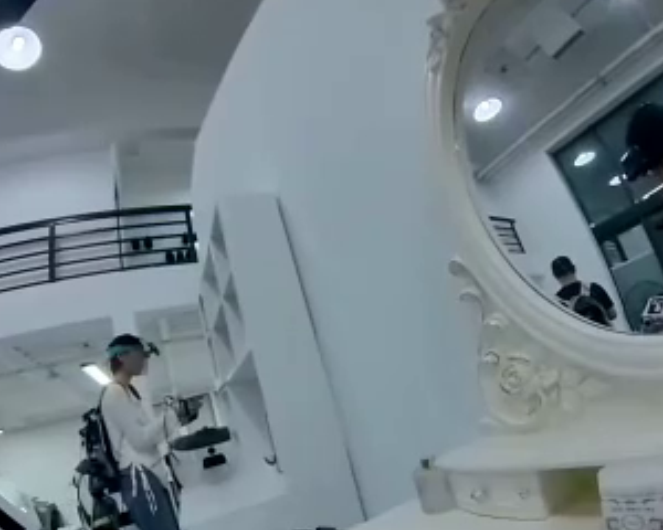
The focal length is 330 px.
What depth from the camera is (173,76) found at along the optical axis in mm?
4044

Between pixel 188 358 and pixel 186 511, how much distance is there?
2682mm

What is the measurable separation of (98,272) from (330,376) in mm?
2863

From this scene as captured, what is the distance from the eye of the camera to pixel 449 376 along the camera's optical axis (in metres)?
0.635

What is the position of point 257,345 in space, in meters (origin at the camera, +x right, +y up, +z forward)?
(-0.248, -0.262, 1.074)

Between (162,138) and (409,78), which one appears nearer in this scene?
(409,78)

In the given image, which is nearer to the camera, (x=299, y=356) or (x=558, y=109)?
(x=558, y=109)

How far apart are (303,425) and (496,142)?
92.5 centimetres

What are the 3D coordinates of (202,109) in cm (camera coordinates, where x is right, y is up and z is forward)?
(-163.3, 210.3, 427.3)

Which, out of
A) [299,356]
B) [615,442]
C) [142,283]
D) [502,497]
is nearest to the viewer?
[615,442]

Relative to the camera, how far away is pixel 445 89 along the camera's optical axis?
0.585 meters

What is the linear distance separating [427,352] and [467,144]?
41.5cm

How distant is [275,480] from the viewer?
1.032 m

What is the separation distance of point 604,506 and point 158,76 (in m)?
5.196

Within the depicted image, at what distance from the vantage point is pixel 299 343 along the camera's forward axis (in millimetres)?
1131

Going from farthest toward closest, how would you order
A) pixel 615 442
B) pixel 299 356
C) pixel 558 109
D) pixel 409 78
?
pixel 299 356, pixel 409 78, pixel 558 109, pixel 615 442

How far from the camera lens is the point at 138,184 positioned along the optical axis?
13.085ft

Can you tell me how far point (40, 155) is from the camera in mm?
3528

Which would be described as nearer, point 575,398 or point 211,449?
point 575,398

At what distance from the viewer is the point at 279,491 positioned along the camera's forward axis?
34.92 inches

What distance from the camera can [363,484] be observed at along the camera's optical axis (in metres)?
0.917

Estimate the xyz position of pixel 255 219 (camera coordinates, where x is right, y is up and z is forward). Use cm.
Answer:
(-29.4, 18.3, 132.5)

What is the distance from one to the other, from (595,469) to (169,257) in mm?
3716
